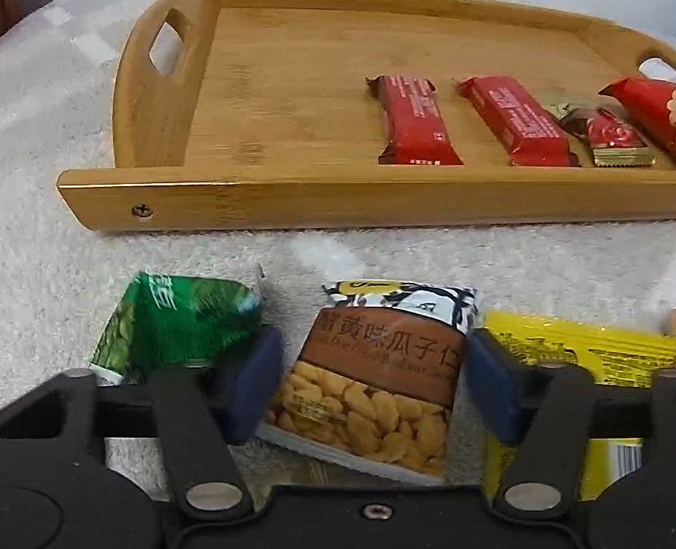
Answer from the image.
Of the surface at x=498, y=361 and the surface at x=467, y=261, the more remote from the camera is the surface at x=467, y=261.
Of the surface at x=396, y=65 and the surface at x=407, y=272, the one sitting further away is the surface at x=396, y=65.
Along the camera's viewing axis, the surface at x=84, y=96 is 0.281 meters out.
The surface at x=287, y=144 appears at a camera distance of 0.234 meters.
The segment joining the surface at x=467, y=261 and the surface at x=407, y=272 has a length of 0.025 meters.
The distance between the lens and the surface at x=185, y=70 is 0.262 meters.
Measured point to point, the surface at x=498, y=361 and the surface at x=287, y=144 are 0.155 meters apart.
